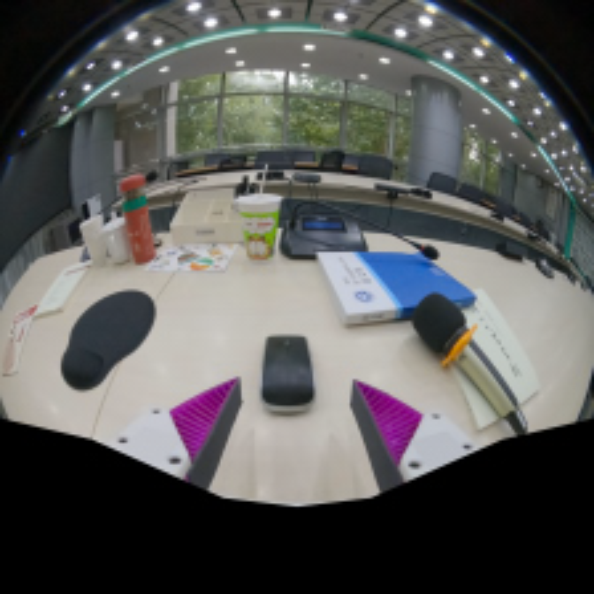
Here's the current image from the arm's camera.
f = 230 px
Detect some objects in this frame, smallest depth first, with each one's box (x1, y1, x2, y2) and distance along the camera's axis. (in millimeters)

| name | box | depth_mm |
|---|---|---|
| black computer mouse | [263, 334, 316, 414] | 232 |
| black microphone | [414, 294, 528, 435] | 263 |
| blue and white book | [318, 252, 475, 324] | 381 |
| red bottle | [119, 175, 156, 265] | 405 |
| green and white cup | [236, 194, 281, 263] | 411 |
| black microphone | [289, 199, 440, 260] | 468 |
| colorful sticker sheet | [146, 244, 236, 273] | 500 |
| beige box | [170, 188, 244, 244] | 569 |
| black office chair | [217, 154, 247, 170] | 2326 |
| black office chair | [318, 148, 345, 172] | 2442 |
| black office chair | [427, 172, 459, 196] | 2576 |
| black office chair | [358, 154, 395, 180] | 2612 |
| black office chair | [456, 183, 485, 204] | 2848 |
| black office chair | [204, 154, 231, 167] | 3581 |
| black office chair | [289, 148, 316, 164] | 3909 |

